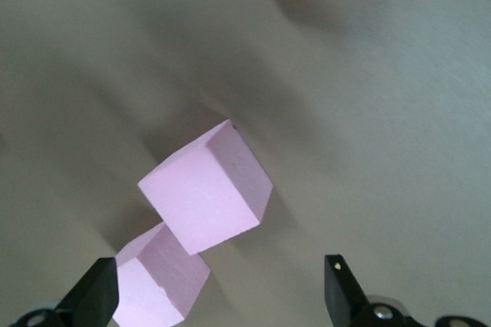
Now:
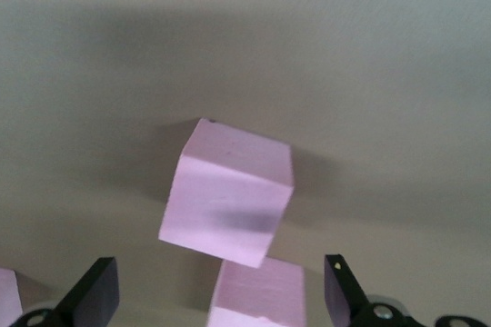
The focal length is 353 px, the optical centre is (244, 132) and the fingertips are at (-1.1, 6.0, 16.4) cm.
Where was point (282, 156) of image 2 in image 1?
[265, 191]
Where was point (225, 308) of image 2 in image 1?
[142, 263]
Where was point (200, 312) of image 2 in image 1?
[110, 248]
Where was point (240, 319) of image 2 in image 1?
[147, 279]
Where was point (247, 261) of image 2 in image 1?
[187, 245]
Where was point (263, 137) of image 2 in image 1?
[259, 166]
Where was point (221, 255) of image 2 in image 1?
[171, 228]
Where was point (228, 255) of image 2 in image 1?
[177, 232]
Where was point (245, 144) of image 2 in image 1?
[247, 164]
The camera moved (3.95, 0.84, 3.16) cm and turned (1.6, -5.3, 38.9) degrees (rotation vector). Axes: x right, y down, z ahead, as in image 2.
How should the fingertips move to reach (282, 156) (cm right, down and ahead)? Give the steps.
Same point in image 1: (265, 191)
Lens distortion: small
Corrected for the turn = (265, 191) rotated by (-1.6, 5.3, -38.9) degrees = (332, 164)
Disparity in x = 332 − 282 = 50 px
Pixels from centre = 332 − 244 = 88 px
Depth = (focal length × move right − pixels from centre × move ahead) / disparity = (353 × 3.95 − 88 × 3.16) / 50 = (1394.35 − 278.08) / 50 = 1116.27 / 50 = 22.3 cm
Right of the camera = (x − centre x) × depth / focal length = (282 − 244) × 22.3 / 353 = 2.4 cm
Down from the camera = (y − centre y) × depth / focal length = (156 − 132) × 22.3 / 353 = 1.5 cm
Offset = (right, down, depth) − fingertips = (2.4, 1.5, 22.3) − (-1.1, 6.0, 16.4) = (3.5, -4.5, 5.9) cm
Between the fingers? no
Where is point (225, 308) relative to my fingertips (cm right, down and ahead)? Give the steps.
Same point in image 1: (142, 263)
Lens distortion: small
Corrected for the turn = (142, 263) rotated by (-1.6, 5.3, -38.9) degrees = (280, 297)
Disparity in x = 280 − 225 = 55 px
Pixels from centre = 280 − 244 = 36 px
Depth = (focal length × move right − pixels from centre × move ahead) / disparity = (353 × 3.95 − 36 × 3.16) / 55 = (1394.35 − 113.76) / 55 = 1280.59 / 55 = 23.3 cm
Right of the camera = (x − centre x) × depth / focal length = (225 − 244) × 23.3 / 353 = -1.3 cm
Down from the camera = (y − centre y) × depth / focal length = (308 − 132) × 23.3 / 353 = 11.6 cm
Offset = (right, down, depth) − fingertips = (-1.3, 11.6, 23.3) − (-1.1, 6.0, 16.4) = (-0.2, 5.6, 6.9) cm
Between the fingers? no
